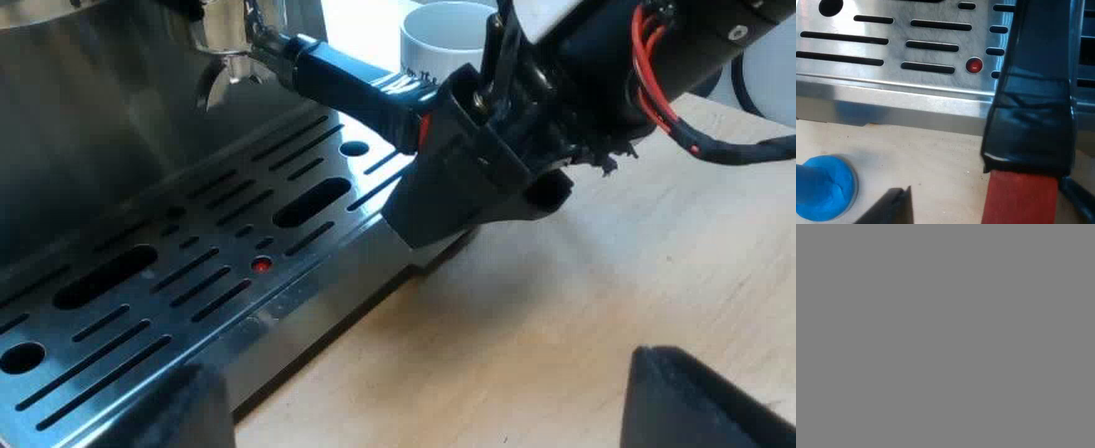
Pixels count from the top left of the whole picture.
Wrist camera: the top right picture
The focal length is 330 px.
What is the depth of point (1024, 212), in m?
0.091
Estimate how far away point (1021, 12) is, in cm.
10.6
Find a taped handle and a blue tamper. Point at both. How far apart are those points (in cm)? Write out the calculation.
Taped handle: pixel (1035, 114), depth ≈ 9.4 cm
Blue tamper: pixel (823, 187), depth ≈ 23.9 cm
Gap across the image ≈ 13.3 cm
Depth gap = 23.9 - 9.4 = 14.5 cm
Distance = √(gap across the image² + depth gap²) = √(13.3² + 14.5²) = 19.7 cm
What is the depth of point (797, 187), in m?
0.213
